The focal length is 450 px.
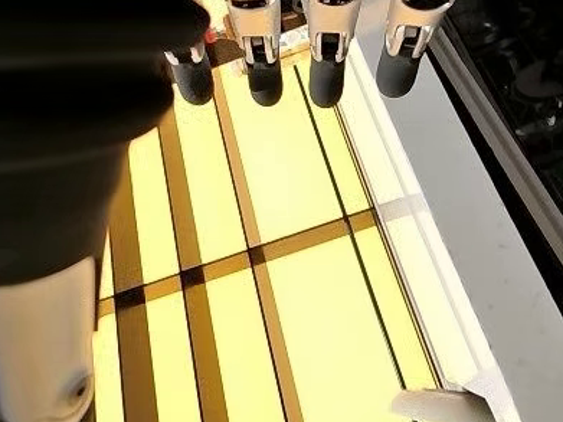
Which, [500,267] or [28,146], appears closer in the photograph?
[28,146]

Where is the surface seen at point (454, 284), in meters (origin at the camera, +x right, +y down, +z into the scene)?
(0.093, 0.040, 0.250)

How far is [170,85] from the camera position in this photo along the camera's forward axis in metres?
0.067

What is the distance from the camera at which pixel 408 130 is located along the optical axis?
27.3 centimetres

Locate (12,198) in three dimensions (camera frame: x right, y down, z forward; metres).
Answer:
(-0.034, -0.002, 0.056)

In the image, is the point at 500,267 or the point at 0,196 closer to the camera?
the point at 0,196

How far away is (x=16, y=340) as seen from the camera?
67 mm

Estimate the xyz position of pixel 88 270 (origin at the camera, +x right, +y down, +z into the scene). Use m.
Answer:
(-0.030, 0.009, 0.070)

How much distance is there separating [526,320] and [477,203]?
0.207ft

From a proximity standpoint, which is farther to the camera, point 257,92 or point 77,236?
point 257,92

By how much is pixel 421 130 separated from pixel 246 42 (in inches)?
5.86

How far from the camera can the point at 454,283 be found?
0.814 ft

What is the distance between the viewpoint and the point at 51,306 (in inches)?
2.66

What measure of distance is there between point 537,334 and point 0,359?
224mm

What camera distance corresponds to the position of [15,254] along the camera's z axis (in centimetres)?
6.1

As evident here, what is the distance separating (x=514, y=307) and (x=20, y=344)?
22.0cm

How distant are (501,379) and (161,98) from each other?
0.217 metres

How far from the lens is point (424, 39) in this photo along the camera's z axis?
0.139m

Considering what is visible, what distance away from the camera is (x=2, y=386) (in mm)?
70

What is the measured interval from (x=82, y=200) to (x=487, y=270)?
21.8cm

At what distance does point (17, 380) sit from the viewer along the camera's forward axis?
0.070 metres
